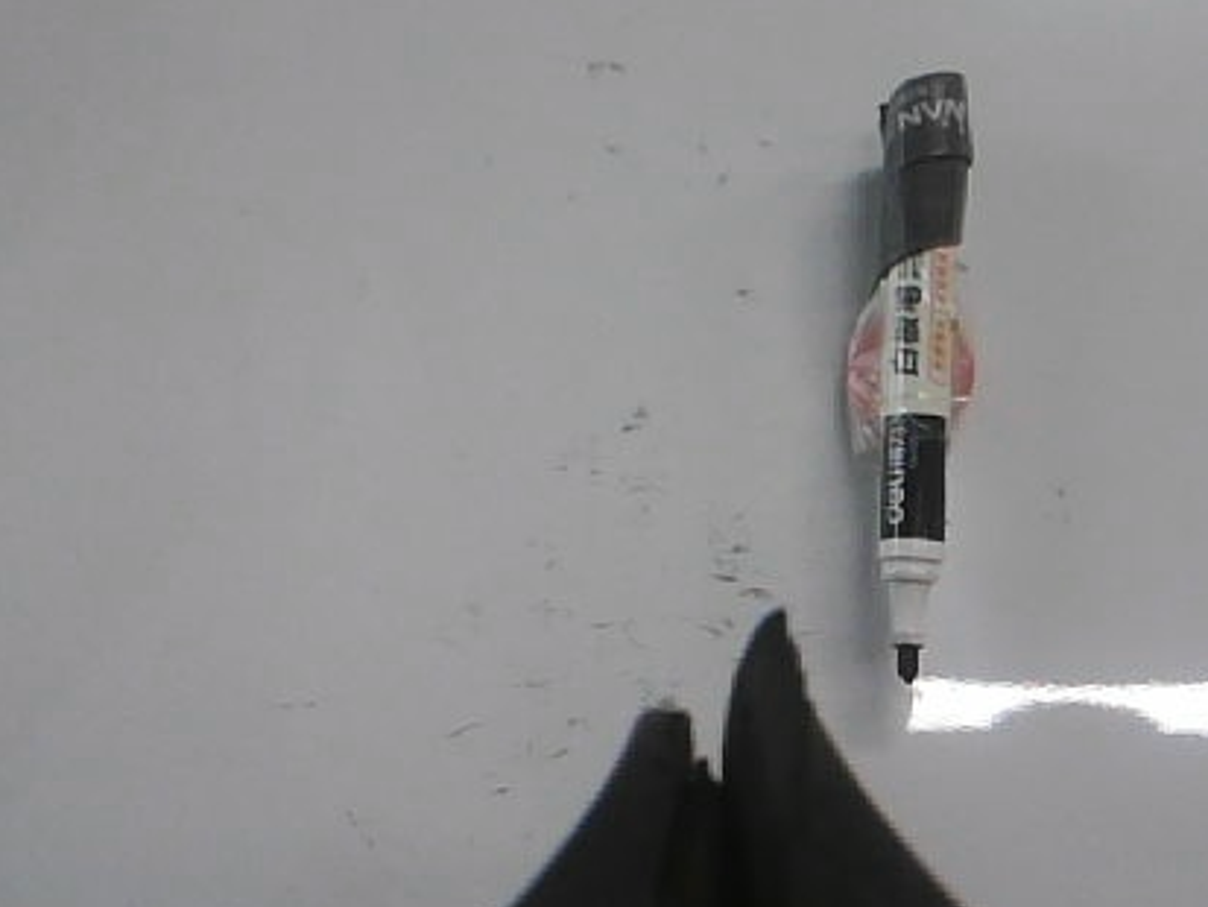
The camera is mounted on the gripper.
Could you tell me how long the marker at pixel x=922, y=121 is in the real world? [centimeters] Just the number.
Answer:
13.7
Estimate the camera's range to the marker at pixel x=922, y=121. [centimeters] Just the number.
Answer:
32.4
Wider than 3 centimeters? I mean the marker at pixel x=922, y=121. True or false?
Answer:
false
